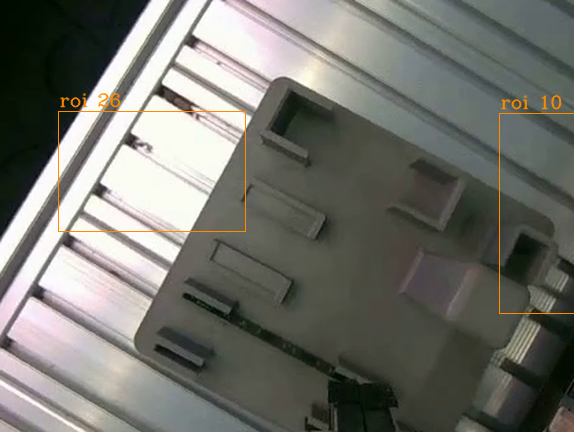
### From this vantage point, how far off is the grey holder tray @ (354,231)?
360 mm

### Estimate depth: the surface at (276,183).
362 mm

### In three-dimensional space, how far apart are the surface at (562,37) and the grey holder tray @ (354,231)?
200 mm

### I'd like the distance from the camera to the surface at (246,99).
372 mm

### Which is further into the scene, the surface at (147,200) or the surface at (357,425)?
the surface at (147,200)

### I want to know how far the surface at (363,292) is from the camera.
360 mm

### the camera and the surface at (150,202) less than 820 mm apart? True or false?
true

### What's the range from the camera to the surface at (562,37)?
363 mm

